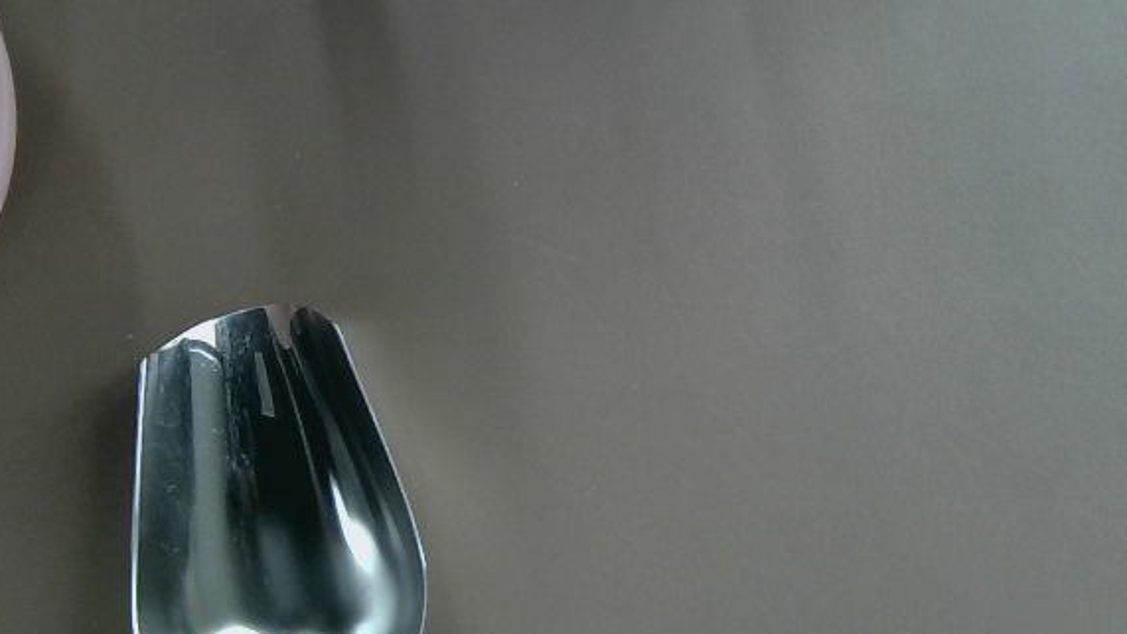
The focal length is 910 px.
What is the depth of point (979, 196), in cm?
33.2
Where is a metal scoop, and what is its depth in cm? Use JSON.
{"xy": [279, 565], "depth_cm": 31.4}
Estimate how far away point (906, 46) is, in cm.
33.0
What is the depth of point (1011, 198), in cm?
33.2
